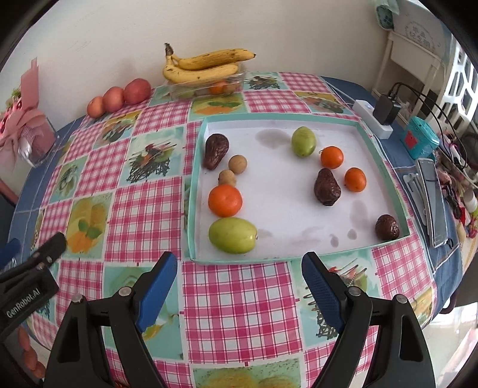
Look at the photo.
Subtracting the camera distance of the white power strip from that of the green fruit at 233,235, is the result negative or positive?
negative

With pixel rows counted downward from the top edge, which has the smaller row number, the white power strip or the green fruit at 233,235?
the white power strip

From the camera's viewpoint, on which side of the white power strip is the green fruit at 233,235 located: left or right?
left

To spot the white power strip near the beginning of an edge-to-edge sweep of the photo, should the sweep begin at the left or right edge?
right

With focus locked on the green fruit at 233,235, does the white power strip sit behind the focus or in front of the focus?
behind the focus

